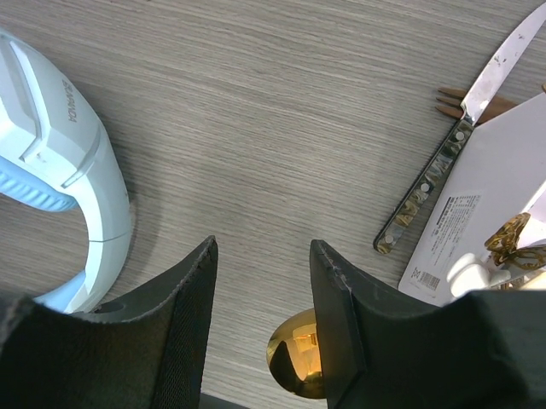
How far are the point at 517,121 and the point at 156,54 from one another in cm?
25.2

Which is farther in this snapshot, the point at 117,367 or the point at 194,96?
the point at 194,96

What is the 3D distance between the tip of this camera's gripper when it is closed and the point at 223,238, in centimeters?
10.9

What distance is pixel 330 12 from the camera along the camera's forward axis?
0.257 m

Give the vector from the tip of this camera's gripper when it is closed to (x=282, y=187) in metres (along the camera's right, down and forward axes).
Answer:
(0.010, -0.033, 0.104)

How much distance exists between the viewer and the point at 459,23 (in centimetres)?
25.4

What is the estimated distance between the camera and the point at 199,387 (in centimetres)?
10.9

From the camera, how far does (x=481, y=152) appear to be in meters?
0.216

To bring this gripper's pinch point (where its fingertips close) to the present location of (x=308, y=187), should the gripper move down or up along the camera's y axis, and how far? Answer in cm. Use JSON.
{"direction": "up", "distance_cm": 3.3}

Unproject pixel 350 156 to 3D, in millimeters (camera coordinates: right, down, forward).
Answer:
(58, -38, 252)

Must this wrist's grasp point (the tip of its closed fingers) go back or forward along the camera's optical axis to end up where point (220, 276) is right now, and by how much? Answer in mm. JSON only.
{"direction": "forward", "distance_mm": 102}

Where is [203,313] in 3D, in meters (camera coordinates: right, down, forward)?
(-0.024, 0.037, 0.116)

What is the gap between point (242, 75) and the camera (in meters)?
0.257

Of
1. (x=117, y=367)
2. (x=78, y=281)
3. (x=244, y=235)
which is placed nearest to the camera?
(x=117, y=367)

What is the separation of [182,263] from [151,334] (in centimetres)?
5.0

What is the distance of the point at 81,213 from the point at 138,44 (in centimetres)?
13.9

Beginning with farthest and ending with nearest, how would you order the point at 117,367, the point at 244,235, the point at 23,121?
the point at 244,235
the point at 23,121
the point at 117,367

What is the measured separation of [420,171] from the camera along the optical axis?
0.823 feet

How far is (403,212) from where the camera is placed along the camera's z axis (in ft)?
0.796

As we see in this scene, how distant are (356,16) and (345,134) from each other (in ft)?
0.304

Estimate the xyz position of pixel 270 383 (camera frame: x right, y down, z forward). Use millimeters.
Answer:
(-2, 132, 248)

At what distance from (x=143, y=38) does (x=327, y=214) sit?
0.648ft

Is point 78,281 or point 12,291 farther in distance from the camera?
point 12,291

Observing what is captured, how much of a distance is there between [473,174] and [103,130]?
248mm

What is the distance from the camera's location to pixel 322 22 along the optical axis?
0.843 feet

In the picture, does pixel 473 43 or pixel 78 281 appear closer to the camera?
pixel 78 281

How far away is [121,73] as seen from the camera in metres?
0.259
